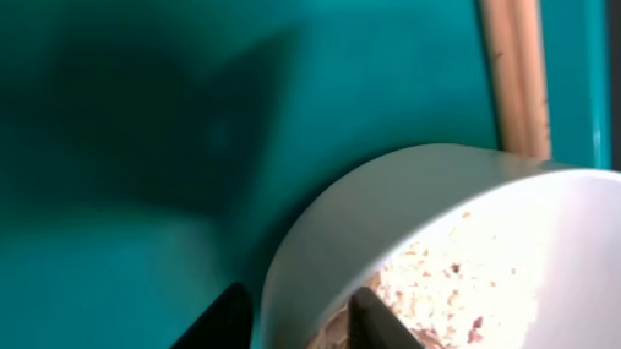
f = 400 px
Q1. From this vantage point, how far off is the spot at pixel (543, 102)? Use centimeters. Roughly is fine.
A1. approx. 13 cm

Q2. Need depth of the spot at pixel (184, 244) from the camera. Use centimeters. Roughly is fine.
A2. approx. 11 cm

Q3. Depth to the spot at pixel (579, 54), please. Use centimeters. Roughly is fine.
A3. approx. 12 cm

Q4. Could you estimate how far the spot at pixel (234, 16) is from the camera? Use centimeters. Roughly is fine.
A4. approx. 9 cm

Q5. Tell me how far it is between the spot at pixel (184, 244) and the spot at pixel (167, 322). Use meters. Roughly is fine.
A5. approx. 0.03 m

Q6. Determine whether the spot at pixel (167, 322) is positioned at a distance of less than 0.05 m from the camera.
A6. no

